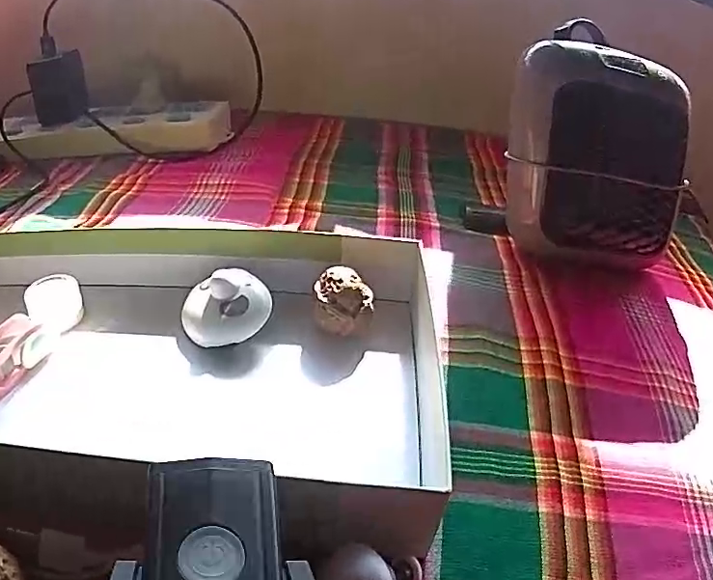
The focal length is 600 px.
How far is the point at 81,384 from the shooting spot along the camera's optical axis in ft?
0.761

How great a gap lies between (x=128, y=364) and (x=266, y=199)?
0.185m

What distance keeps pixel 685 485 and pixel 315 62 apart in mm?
481

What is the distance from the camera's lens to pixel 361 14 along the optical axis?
526mm

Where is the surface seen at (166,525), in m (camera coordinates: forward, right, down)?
(0.103, -0.036, 0.045)

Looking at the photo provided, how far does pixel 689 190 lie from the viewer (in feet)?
1.692

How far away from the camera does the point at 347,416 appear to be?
9.06 inches

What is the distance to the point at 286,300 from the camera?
29.0 cm

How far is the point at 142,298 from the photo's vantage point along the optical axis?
0.936 ft

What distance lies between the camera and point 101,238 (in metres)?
0.281

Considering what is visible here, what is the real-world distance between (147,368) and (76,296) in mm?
58

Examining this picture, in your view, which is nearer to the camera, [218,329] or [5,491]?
[5,491]

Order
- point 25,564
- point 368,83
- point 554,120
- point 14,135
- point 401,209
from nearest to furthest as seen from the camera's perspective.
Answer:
1. point 25,564
2. point 554,120
3. point 401,209
4. point 14,135
5. point 368,83

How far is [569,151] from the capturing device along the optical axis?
0.317 metres

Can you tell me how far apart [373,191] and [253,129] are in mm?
166

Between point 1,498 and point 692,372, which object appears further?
point 692,372

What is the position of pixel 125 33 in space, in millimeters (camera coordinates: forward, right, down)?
(540, -213, -275)

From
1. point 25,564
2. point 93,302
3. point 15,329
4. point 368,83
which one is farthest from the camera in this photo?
point 368,83

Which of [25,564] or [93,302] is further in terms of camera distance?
[93,302]

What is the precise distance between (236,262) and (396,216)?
135 millimetres

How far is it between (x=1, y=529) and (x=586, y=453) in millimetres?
223

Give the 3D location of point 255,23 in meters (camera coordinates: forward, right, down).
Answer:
(0.536, -0.081, -0.264)

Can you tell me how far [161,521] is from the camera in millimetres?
103
